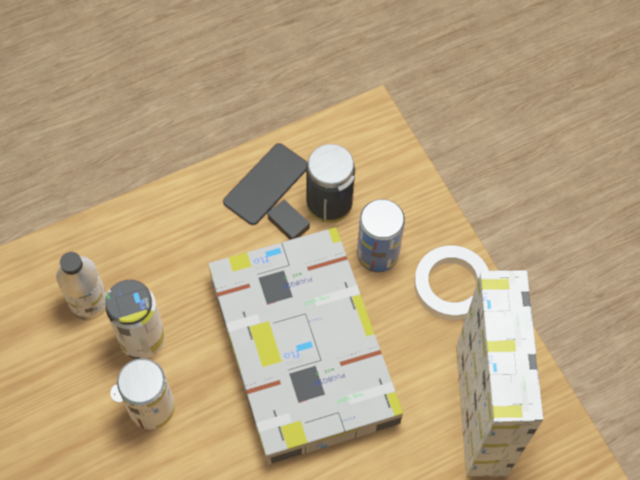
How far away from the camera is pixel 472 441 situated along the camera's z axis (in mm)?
1521

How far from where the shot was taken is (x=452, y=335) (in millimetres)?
1679

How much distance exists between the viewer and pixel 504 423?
1353 mm

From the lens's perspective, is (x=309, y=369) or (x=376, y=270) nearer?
(x=309, y=369)

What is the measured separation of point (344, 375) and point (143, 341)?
0.943 ft

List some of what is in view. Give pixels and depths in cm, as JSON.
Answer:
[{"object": "block", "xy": [288, 220], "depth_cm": 173.6}]

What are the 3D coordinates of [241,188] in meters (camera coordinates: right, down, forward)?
(-0.123, -0.081, 1.774)

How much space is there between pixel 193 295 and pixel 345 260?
237mm

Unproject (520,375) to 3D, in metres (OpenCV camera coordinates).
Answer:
(0.243, 0.164, 1.368)

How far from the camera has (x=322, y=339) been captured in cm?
161.8

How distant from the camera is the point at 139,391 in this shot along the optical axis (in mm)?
1511

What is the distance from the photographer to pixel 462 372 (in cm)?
160.6

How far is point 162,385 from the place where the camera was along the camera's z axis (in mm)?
1516

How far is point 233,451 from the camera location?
1.601 m

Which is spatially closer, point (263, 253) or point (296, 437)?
point (296, 437)

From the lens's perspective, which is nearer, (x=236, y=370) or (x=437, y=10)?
(x=236, y=370)

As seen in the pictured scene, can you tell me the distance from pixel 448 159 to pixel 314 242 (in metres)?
1.035

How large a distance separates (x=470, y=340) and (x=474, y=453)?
0.492 feet
